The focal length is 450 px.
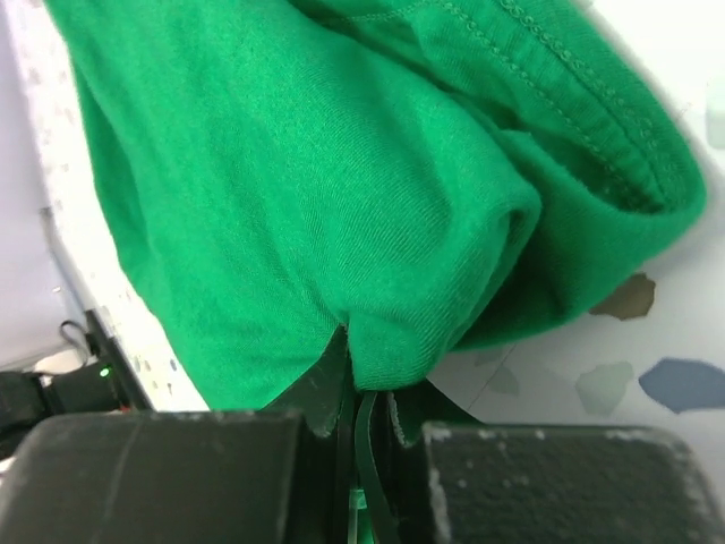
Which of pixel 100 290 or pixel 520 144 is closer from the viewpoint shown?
pixel 520 144

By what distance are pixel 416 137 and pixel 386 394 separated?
55 millimetres

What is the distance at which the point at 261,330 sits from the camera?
0.163m

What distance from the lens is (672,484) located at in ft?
0.099

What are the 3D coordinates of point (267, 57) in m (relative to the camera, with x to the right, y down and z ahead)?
(-0.026, -0.055, 0.109)

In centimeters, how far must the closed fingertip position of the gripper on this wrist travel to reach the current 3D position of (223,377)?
7.4

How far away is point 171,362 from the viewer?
366 millimetres

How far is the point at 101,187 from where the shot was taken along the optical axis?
0.214 metres

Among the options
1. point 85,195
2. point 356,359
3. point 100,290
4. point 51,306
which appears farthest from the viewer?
point 51,306

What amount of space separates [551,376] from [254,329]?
10.5 cm

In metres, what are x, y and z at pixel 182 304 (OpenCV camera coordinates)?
(-0.082, 0.011, 0.194)

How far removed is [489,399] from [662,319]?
5.2 centimetres

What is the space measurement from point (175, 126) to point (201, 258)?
0.165ft

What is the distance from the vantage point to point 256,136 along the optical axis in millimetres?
132

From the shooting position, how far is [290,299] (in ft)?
0.474

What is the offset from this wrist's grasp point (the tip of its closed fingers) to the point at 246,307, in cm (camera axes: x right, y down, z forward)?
(-4.5, -0.7, 1.5)

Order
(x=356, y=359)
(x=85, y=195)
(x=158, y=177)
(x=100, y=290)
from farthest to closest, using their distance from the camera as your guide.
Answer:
(x=100, y=290) > (x=85, y=195) > (x=158, y=177) > (x=356, y=359)

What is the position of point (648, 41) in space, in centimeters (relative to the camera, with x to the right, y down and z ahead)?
(4.7, -4.1, 7.5)

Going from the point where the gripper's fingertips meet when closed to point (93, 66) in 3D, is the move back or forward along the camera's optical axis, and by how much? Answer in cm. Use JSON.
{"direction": "forward", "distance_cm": 3.6}

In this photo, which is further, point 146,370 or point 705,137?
point 146,370

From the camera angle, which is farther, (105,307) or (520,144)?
(105,307)

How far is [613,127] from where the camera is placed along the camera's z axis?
0.261 feet

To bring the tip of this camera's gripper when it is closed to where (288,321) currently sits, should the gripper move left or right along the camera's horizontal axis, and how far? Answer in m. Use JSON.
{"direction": "left", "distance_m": 0.027}

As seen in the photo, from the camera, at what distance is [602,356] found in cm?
9.8

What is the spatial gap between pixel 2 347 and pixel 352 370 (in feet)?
2.995

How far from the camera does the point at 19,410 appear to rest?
0.436 metres

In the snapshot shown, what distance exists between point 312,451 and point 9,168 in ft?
2.347
